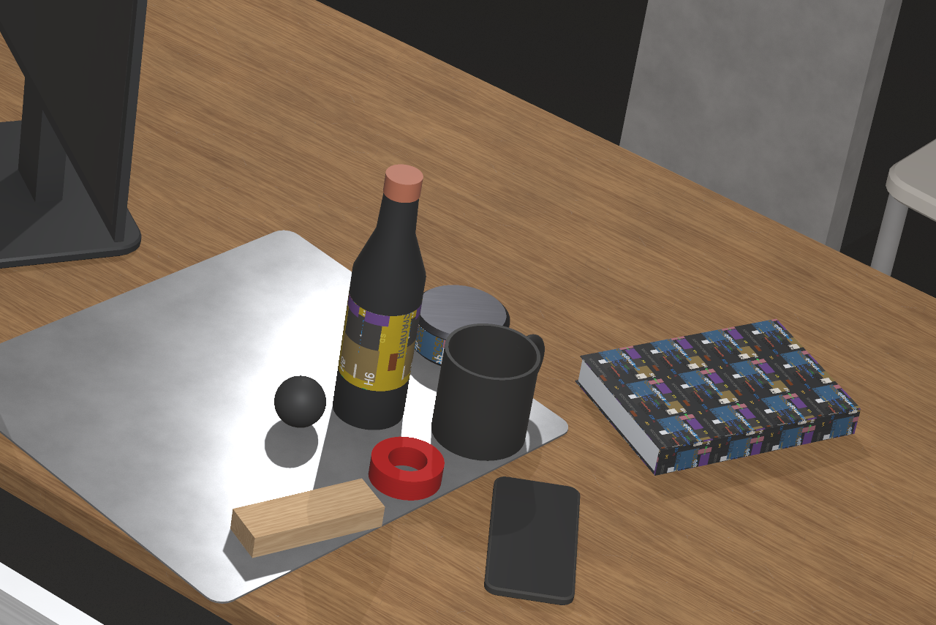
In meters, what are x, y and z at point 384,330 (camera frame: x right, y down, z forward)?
(-0.068, 0.014, 2.559)

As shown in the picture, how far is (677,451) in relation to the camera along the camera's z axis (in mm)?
2619

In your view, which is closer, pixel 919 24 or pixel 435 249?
pixel 435 249

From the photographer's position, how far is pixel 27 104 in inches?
110.11

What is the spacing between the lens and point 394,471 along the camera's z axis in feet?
8.338

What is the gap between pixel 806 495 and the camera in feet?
8.631

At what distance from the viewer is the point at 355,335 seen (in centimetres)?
257.1

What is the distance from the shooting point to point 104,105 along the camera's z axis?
2552 millimetres

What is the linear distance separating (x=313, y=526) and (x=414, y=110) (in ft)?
2.255

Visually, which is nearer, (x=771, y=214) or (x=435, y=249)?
(x=435, y=249)

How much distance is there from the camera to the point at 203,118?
9.792 ft

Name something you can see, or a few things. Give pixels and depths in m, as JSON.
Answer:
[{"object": "block", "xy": [306, 517], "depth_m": 2.475}, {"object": "phone", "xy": [532, 541], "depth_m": 2.514}]

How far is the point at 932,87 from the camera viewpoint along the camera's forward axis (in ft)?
17.000

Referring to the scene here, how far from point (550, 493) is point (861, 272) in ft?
1.640

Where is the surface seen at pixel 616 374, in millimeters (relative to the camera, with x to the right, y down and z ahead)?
(126, 52, 2688)

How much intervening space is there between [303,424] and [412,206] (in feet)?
0.690

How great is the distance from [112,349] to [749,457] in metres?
0.542

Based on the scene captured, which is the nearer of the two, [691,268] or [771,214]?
[691,268]
